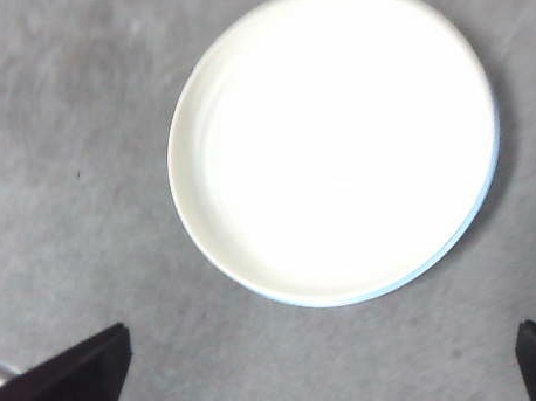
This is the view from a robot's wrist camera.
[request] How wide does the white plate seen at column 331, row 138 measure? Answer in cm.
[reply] 20.5cm
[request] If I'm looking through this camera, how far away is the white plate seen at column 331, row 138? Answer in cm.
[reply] 34.8cm
